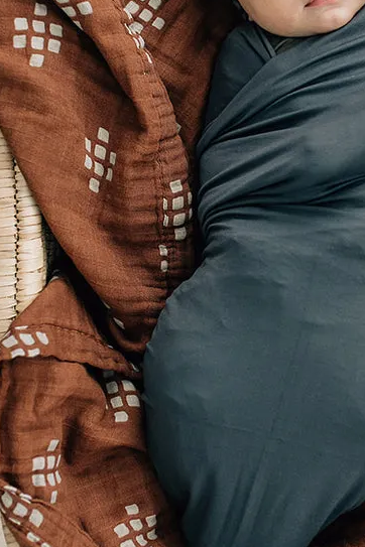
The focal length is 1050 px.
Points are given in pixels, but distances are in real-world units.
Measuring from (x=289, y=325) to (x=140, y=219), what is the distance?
19cm

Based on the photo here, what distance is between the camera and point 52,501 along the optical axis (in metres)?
1.00

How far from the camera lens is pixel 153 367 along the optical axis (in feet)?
3.39

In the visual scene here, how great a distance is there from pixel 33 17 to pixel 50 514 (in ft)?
1.51

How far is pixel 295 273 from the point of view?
1000 millimetres

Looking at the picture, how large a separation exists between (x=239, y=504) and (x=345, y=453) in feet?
0.37

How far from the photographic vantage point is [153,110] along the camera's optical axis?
103 cm

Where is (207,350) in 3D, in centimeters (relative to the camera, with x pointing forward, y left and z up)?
(101, -2, -7)

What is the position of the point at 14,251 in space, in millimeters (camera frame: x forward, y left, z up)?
(1011, 158, 22)

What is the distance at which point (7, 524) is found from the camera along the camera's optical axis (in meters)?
0.98

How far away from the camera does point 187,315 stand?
1024mm

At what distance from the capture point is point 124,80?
101 centimetres

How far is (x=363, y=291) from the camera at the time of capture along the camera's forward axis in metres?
1.00

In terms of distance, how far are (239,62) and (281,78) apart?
0.07 meters

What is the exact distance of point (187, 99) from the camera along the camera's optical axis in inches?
43.9

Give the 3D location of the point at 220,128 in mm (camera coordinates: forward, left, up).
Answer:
(1071, -39, 150)

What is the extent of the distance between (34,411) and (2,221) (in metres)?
0.18

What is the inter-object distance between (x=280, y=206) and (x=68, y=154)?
0.21 m
